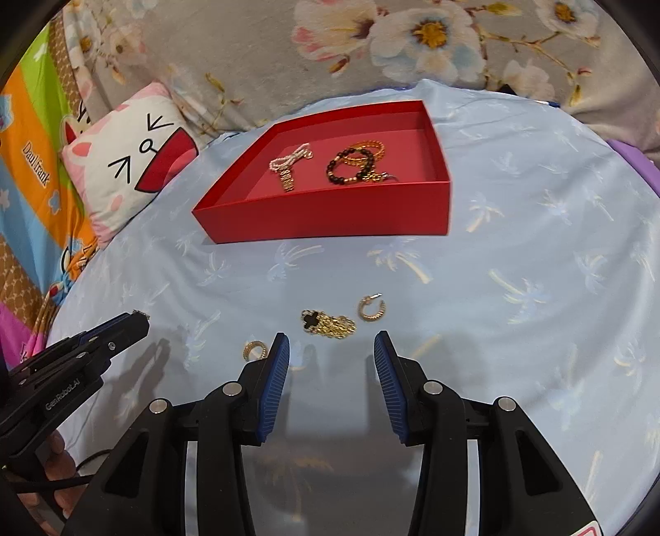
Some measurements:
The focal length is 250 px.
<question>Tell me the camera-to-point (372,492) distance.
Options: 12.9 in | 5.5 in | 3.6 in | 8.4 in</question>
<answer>3.6 in</answer>
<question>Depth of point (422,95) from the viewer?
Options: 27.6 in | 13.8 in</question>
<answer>13.8 in</answer>
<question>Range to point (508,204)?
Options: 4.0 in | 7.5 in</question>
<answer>7.5 in</answer>
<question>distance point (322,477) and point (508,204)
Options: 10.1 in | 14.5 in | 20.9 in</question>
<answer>10.1 in</answer>
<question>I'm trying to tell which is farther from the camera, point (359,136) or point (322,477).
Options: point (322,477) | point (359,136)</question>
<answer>point (359,136)</answer>
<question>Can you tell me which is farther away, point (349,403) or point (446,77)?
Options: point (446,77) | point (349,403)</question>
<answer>point (446,77)</answer>
